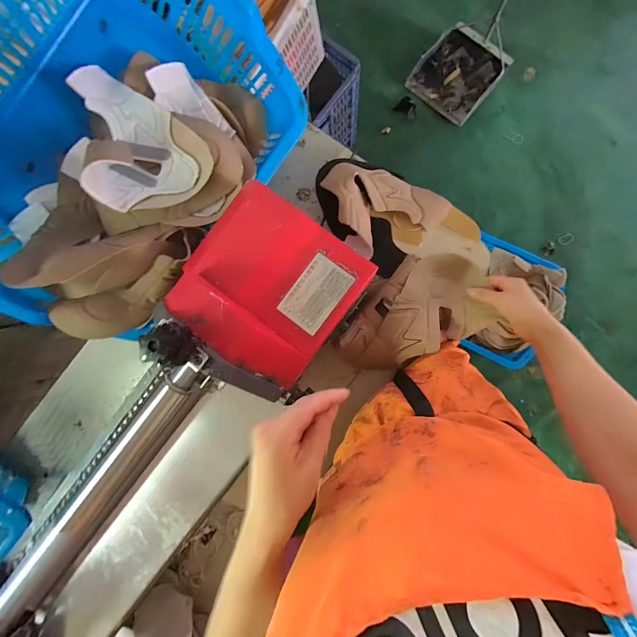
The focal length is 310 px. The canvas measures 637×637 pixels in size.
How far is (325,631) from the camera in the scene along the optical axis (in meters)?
0.18

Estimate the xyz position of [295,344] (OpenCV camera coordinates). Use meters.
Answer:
(-0.031, 0.034, 0.421)

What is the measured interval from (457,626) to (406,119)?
1.52m

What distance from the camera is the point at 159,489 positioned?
0.43 metres

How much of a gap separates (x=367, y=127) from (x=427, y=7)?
0.59 metres

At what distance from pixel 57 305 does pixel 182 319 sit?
22.5 centimetres

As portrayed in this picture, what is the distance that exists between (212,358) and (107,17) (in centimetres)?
58.1

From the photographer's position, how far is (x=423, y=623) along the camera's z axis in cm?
17.5

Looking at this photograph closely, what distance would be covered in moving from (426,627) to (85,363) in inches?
29.66

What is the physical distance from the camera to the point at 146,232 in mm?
482

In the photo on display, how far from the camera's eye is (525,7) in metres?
1.25

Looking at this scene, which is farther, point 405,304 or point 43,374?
point 43,374

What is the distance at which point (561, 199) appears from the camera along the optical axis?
123.0 cm

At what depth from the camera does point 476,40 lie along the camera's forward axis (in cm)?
119.6

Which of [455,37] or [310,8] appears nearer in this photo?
[310,8]

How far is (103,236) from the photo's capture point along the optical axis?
512 millimetres

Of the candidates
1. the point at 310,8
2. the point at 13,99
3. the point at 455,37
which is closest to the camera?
the point at 13,99

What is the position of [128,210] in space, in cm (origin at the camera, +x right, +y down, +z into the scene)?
(-29.0, -16.6, 46.7)

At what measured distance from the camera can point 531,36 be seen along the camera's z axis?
4.244 ft

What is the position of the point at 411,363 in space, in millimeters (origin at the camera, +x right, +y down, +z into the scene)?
(155, 74, 529)

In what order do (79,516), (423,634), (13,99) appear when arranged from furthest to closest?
(13,99) → (79,516) → (423,634)

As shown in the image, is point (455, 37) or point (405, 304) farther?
point (455, 37)

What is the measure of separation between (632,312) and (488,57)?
3.691 feet
